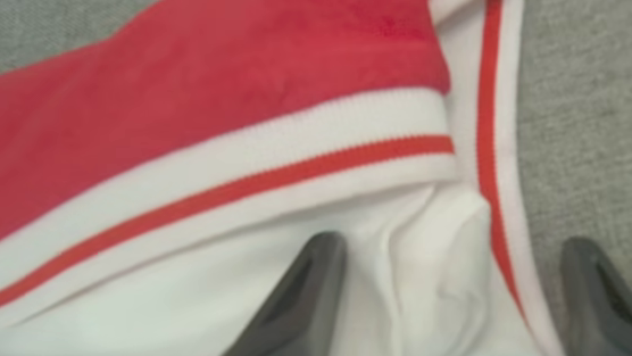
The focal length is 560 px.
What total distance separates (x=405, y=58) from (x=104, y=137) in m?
0.061

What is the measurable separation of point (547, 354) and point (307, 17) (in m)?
0.072

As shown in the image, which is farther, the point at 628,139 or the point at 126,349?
the point at 126,349

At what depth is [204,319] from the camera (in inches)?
4.21

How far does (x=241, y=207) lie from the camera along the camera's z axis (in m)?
0.103

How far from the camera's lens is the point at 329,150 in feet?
0.324

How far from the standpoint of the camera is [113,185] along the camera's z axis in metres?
0.116

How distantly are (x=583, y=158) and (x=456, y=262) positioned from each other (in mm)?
30

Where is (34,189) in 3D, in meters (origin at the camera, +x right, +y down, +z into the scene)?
(-0.055, 0.003, 0.127)

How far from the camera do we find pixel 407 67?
0.321ft

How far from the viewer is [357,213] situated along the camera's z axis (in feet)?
0.326

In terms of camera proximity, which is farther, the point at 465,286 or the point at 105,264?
the point at 105,264

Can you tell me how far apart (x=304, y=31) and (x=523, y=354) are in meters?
0.068

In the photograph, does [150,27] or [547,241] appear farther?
[150,27]

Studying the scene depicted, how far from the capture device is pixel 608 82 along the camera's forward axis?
3.80 inches

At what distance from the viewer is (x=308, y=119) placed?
101 millimetres

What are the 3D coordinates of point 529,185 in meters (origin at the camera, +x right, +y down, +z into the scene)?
(0.038, 0.001, 0.096)

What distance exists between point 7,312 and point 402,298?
0.079 m

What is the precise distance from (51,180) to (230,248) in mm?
43

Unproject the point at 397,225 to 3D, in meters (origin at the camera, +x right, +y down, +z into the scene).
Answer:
(0.014, 0.008, 0.097)

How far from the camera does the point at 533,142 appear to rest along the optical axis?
98 mm
